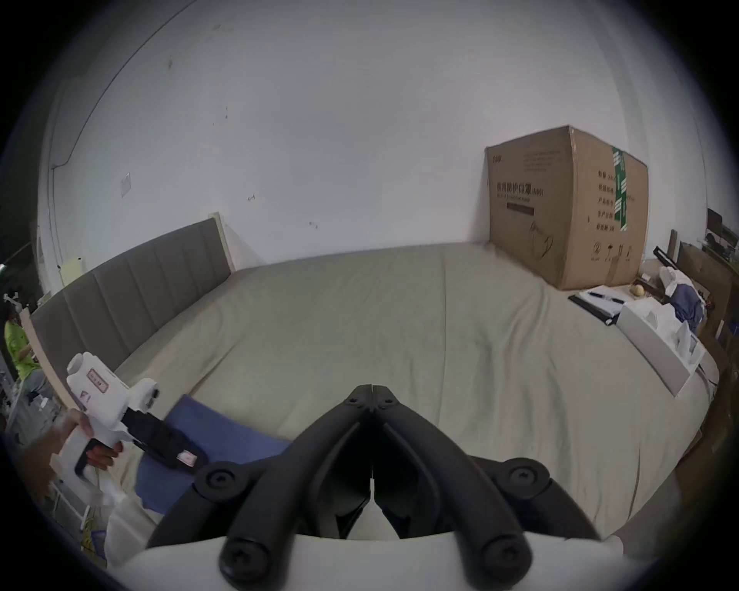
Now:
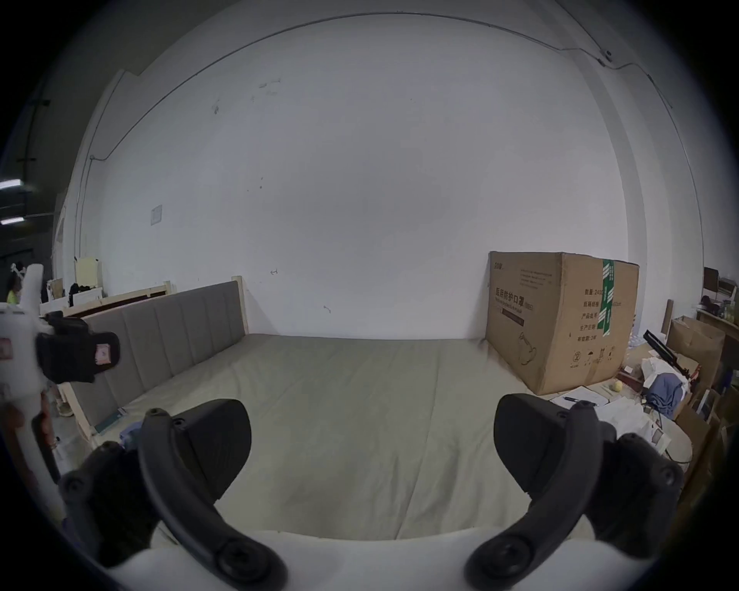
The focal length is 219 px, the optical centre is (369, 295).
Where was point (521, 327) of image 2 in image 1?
[531, 217]
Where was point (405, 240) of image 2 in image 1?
[390, 138]
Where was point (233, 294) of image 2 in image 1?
[212, 232]
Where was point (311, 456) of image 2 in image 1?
[301, 374]
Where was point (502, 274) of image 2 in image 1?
[503, 167]
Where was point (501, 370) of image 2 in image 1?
[514, 267]
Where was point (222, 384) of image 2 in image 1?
[204, 321]
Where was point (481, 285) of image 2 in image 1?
[480, 182]
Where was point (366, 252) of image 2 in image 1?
[348, 157]
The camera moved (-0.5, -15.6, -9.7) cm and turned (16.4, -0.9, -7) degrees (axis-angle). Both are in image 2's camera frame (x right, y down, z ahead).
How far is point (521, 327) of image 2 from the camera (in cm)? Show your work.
In image 1: (531, 217)
Lens distortion: too large to triangulate
Depth by eye ≈ 75.9 cm
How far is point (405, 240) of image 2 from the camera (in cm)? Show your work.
In image 1: (390, 138)
Lens distortion: too large to triangulate
Depth by eye ≈ 112.9 cm
